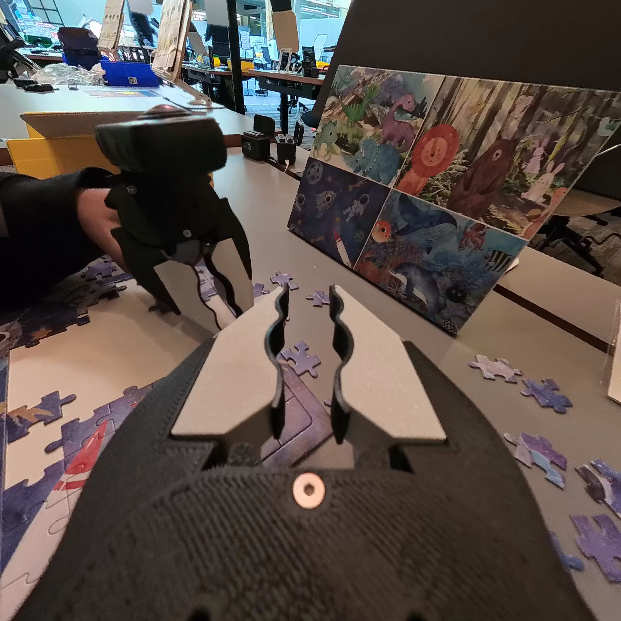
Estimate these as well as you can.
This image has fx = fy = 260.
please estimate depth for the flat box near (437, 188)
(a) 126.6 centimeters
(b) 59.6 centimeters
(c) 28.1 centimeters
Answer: c
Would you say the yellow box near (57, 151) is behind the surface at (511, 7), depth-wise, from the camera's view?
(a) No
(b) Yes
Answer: b
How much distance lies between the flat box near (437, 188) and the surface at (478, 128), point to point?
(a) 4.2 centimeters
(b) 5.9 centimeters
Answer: b
